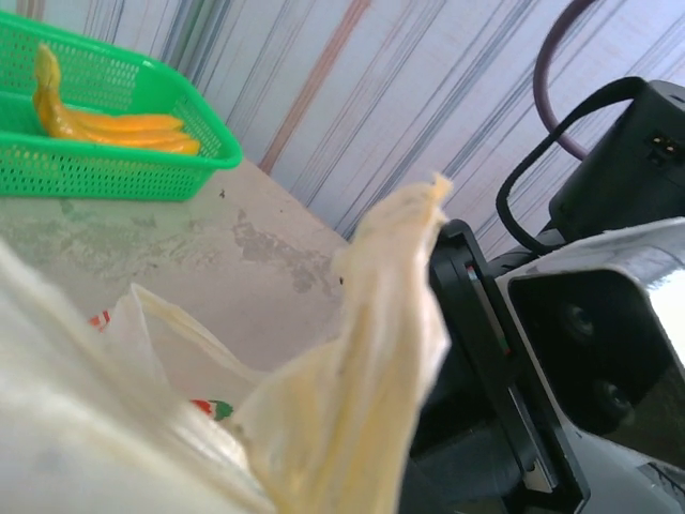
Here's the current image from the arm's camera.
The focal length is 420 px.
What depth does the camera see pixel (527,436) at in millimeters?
about 120 millimetres

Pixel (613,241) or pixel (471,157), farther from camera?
pixel (471,157)

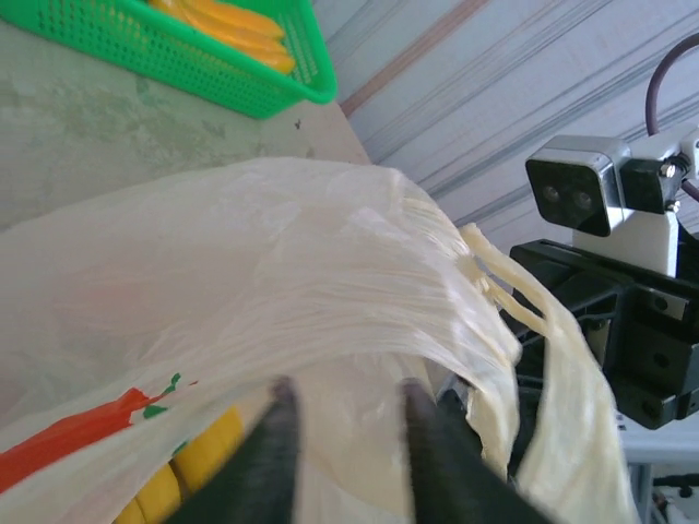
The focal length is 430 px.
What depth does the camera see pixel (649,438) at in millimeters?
about 398 millimetres

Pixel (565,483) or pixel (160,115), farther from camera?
pixel (160,115)

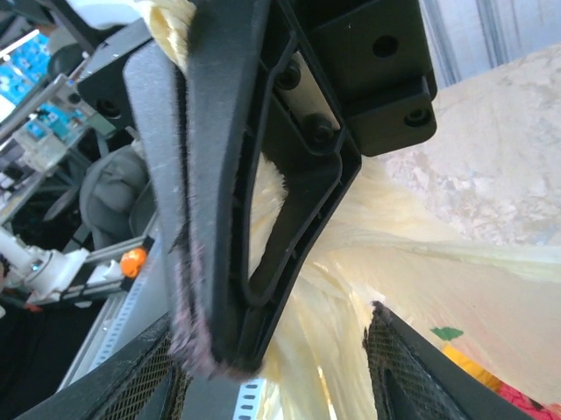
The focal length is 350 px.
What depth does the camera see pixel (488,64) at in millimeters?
about 607 millimetres

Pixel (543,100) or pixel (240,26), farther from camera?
pixel (543,100)

